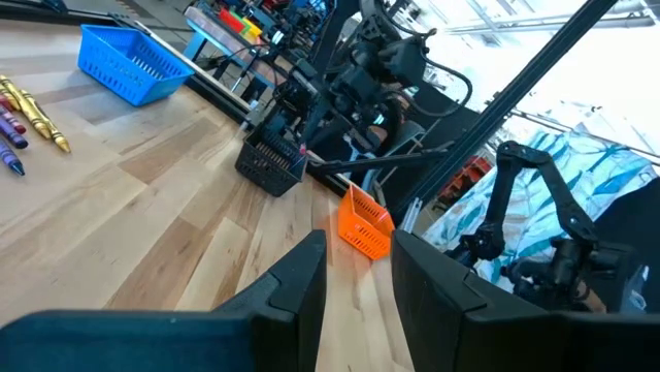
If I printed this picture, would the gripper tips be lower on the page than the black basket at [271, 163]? Yes
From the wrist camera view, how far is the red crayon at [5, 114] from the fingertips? Around 0.377 m
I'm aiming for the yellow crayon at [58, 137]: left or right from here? Left
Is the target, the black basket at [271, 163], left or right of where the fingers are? Left
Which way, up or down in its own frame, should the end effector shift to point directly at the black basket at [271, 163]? Down
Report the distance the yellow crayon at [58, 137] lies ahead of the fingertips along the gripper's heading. Around 0.224 m
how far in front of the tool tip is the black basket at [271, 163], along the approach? Around 0.412 m
